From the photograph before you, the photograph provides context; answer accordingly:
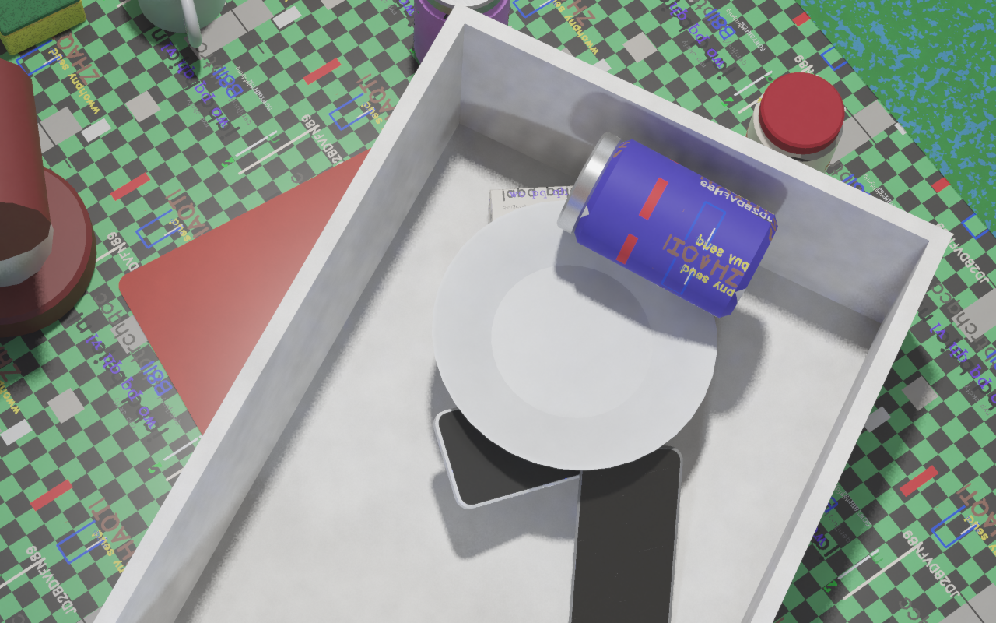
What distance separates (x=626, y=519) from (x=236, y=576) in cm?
29.4

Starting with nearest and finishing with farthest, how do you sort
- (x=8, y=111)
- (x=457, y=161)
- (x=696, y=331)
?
(x=8, y=111), (x=696, y=331), (x=457, y=161)

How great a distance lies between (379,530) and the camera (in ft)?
5.314

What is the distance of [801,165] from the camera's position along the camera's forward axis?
1558 mm

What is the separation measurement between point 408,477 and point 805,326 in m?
0.335

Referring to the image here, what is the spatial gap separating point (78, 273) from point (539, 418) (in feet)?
1.235

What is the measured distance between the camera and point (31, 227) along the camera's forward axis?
1515 millimetres

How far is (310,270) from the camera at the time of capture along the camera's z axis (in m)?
1.513

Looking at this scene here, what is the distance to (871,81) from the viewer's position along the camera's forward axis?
2.472 m

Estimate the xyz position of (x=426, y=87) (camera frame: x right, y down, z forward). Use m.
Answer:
(-0.052, -0.163, 1.569)

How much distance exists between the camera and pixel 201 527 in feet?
5.026

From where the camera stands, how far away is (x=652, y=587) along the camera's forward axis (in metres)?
1.583

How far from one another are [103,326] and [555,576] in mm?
402

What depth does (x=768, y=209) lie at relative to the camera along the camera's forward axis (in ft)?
5.311

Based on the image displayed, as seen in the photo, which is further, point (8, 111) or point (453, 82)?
point (453, 82)

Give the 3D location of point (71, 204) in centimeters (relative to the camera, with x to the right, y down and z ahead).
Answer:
(-33.2, -8.3, 167.2)

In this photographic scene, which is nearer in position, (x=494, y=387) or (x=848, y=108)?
(x=494, y=387)
